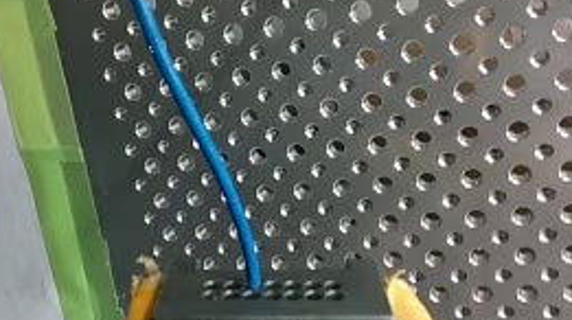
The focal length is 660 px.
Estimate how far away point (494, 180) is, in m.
0.299
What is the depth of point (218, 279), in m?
0.125
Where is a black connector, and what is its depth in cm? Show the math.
Pixel: (272, 312)
Endpoints: (154, 314), (391, 314)
Span in pixels = 391 − 154 = 237 px
Physical span ≈ 4.1 cm
Depth = focal length × physical span ÷ span in pixels = 660 × 4.1 ÷ 237 = 11.4 cm
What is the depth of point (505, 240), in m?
0.310
